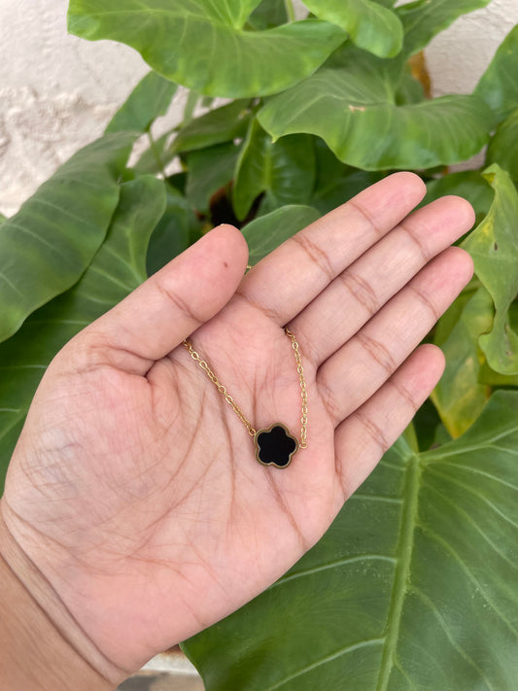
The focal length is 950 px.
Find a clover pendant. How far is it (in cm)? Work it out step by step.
Location: (275, 445)
Opposite edges: (262, 430), (289, 464)
Apparent size = sqrt((289 - 262)^2 + (464 - 430)^2) = 43 px
Real size: about 1.3 cm
Distance = focal length * real size / apparent size = 950 * 1.3 / 43 = 28.7 cm
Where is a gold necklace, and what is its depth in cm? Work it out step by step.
Location: (276, 432)
Opposite edges: (188, 340), (293, 455)
Apparent size = sqrt((293 - 188)^2 + (455 - 340)^2) = 156 px
Real size: about 4.8 cm
Distance = focal length * real size / apparent size = 950 * 4.8 / 156 = 29.2 cm
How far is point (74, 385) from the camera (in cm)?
26.9
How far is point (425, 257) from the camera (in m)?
0.308
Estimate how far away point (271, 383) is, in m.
0.301
